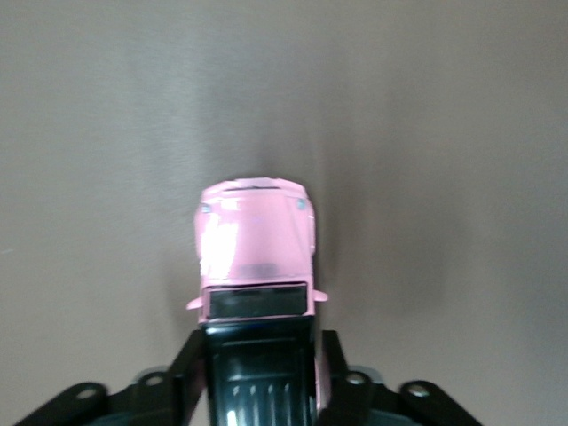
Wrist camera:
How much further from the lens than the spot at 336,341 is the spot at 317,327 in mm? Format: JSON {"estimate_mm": 30}
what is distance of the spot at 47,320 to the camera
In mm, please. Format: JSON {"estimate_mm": 168}
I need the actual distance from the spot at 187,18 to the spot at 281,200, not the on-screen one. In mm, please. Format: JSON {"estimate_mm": 91}
